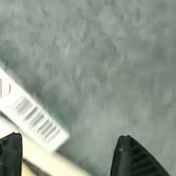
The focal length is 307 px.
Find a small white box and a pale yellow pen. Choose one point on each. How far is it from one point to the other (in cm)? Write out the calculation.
Small white box: pixel (19, 104), depth ≈ 16.8 cm
Pale yellow pen: pixel (52, 165), depth ≈ 17.6 cm
Gap across the image ≈ 4.0 cm
Depth gap = 17.6 − 16.8 = 0.8 cm
Distance = √(gap across the image² + depth gap²) = √(4.0² + 0.8²) = 4.1 cm
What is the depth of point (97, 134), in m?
0.181
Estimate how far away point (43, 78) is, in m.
0.174
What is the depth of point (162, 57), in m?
0.173
